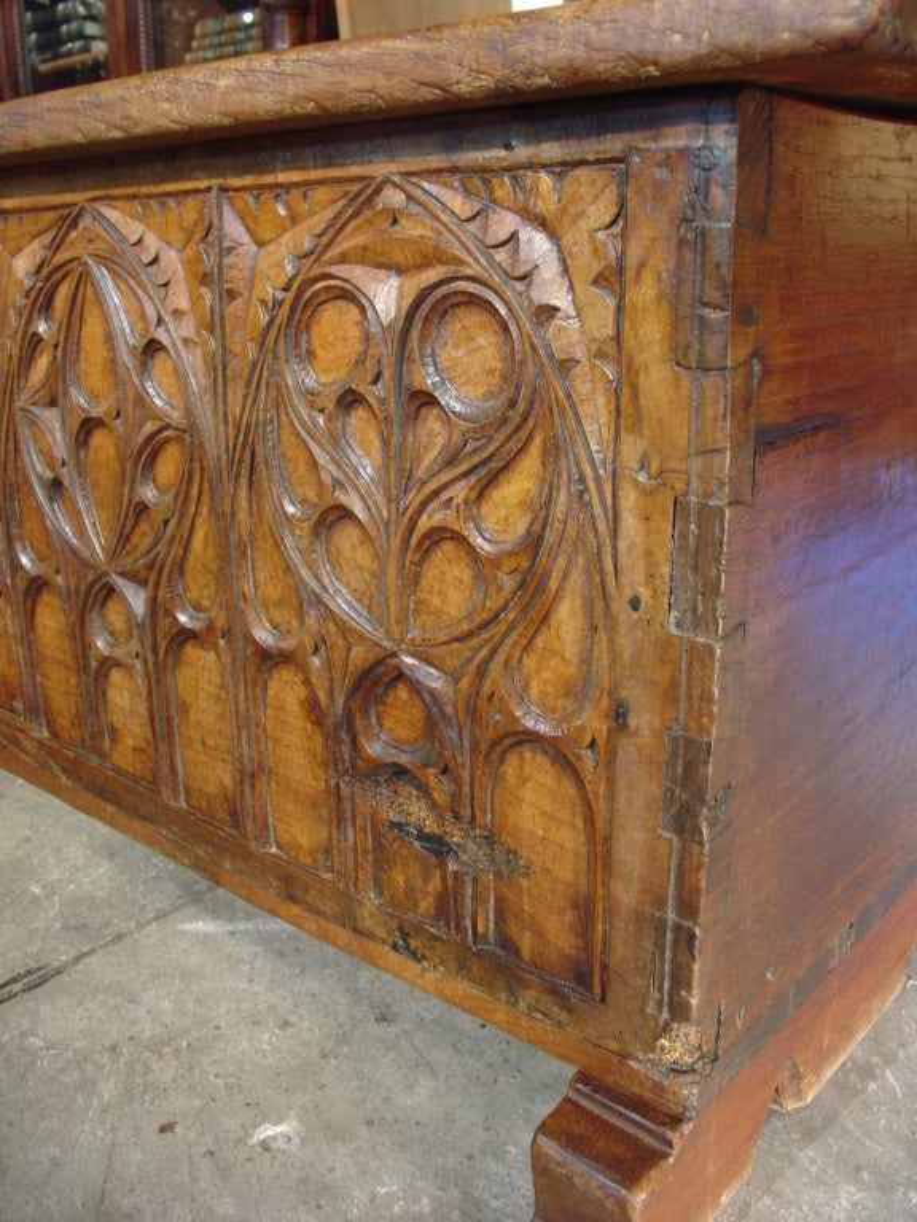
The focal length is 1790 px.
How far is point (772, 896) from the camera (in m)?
1.00
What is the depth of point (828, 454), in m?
0.95
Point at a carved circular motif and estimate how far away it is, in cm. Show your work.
Pixel: (470, 352)
Edge pixels: (452, 285), (487, 420)
Size in pixels = sqrt((487 - 452)^2 + (420 - 285)^2) = 139 px
True size: about 7.5 cm
Depth = focal length * true size / size in pixels = 1790 * 7.5 / 139 = 96.6 cm
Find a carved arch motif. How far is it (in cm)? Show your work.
Pixel: (438, 557)
Edge pixels: (394, 182), (495, 952)
Size in pixels = sqrt((495 - 394)^2 + (952 - 182)^2) = 777 px
True size: about 43.1 cm
Depth = focal length * true size / size in pixels = 1790 * 43.1 / 777 = 99.3 cm
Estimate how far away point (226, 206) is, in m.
1.03
